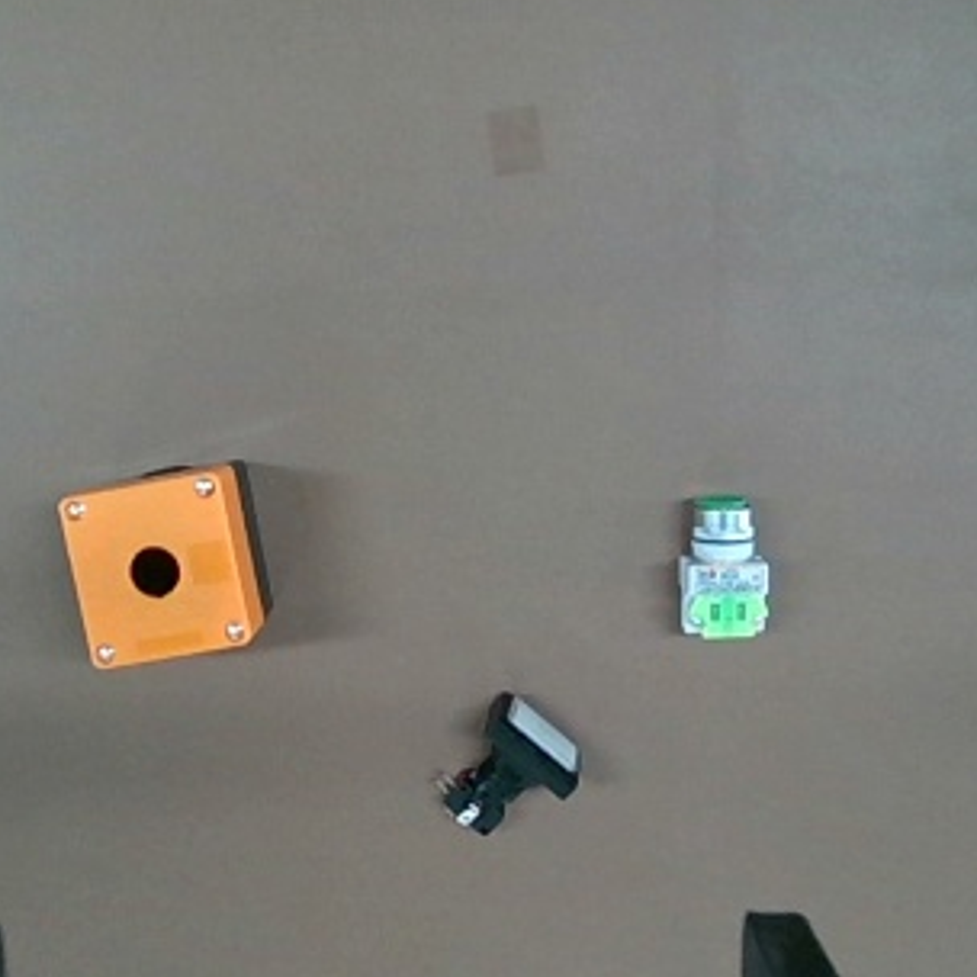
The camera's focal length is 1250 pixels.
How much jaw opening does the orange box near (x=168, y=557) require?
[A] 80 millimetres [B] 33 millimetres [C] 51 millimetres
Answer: [A]
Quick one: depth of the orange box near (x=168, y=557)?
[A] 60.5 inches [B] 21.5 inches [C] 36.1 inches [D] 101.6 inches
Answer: [B]
